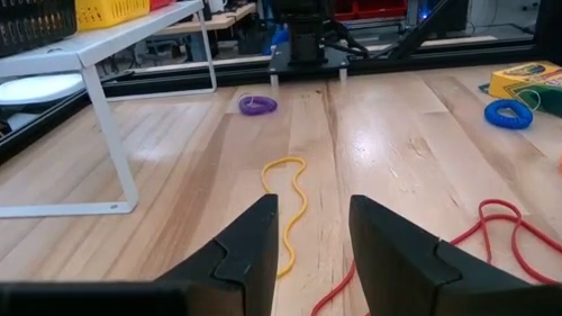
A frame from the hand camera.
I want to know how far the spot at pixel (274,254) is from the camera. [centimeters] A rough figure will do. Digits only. 9
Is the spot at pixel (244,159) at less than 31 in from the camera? Yes.
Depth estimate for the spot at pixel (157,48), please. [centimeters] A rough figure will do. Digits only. 243
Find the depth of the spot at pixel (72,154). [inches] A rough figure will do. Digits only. 17
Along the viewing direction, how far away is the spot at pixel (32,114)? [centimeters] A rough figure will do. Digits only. 163
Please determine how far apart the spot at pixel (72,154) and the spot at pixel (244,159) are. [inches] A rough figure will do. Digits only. 9
